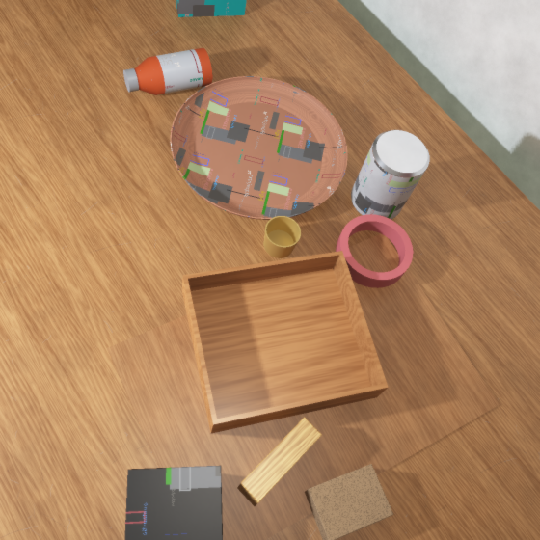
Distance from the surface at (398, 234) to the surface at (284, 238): 0.15 meters
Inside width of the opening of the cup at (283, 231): 0.04 meters
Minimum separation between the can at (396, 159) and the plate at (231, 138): 0.02 meters
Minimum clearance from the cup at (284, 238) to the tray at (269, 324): 0.02 meters
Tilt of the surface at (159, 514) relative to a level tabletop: 0 degrees
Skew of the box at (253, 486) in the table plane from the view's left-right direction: 46 degrees
